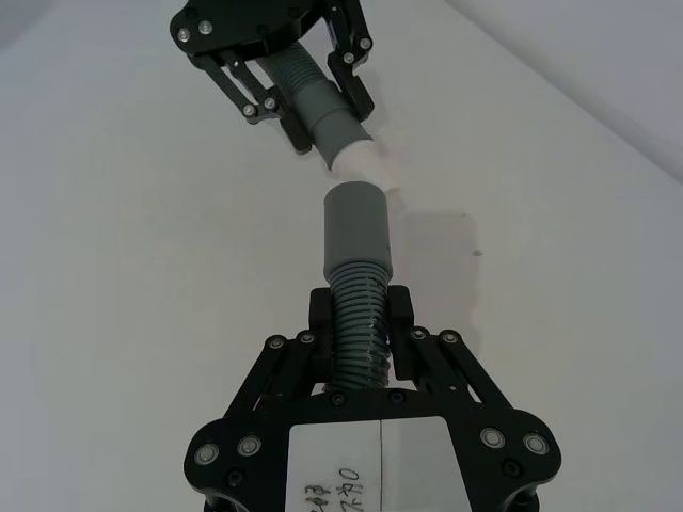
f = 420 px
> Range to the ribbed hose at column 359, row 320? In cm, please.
16 centimeters.
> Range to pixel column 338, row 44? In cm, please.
18 centimeters.
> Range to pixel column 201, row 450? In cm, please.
11 centimeters.
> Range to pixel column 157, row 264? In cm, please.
24 centimeters.
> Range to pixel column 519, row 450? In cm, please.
10 centimeters.
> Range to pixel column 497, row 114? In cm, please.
28 centimeters.
